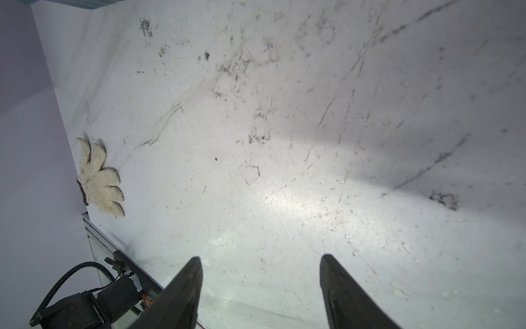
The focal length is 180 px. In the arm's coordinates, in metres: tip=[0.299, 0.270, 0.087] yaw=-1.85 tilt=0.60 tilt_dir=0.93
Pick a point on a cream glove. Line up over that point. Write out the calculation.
Cream glove: pixel (97, 182)
Spot straight below the gripper: (308, 207)
Error right in the image ≈ -0.441 m
Error up in the image ≈ -0.066 m, ignoring height (the point only appears above the landing spot because of the viewpoint)
Image right, in the arm's axes = (cos(yaw), sin(yaw)) = (cos(-1.85), sin(-1.85)) = (-0.276, -0.961)
Image up, in the arm's axes = (-sin(yaw), cos(yaw)) = (0.961, -0.276)
Move = error right * image right + error up * image up = -0.441 * (-0.276, -0.961) + (-0.066) * (0.961, -0.276) = (0.058, 0.442) m
Target = tip + move = (0.299, 0.270) + (0.058, 0.442) = (0.357, 0.712) m
Distance to move = sqrt(0.058^2 + 0.442^2) = 0.446 m
Lined up to begin with (within 0.02 m)? 0.446 >= 0.02, so no
